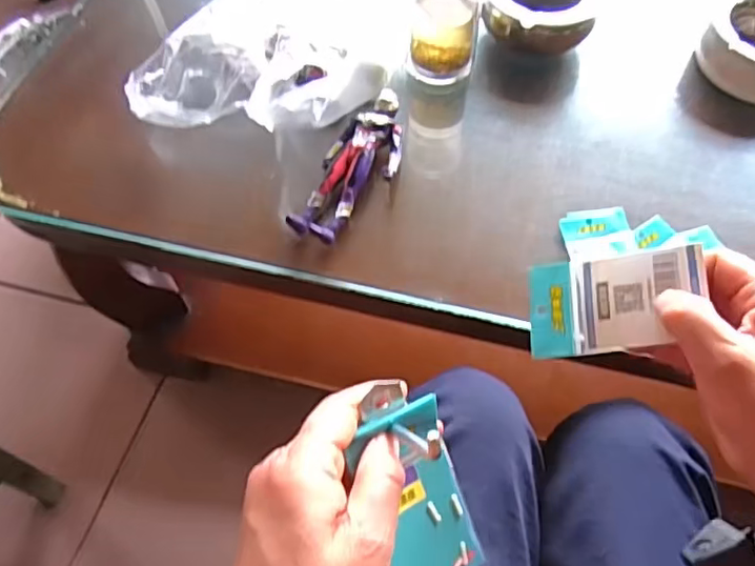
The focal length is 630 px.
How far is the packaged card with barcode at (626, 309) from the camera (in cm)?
35.0
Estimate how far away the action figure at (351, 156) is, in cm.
59.9
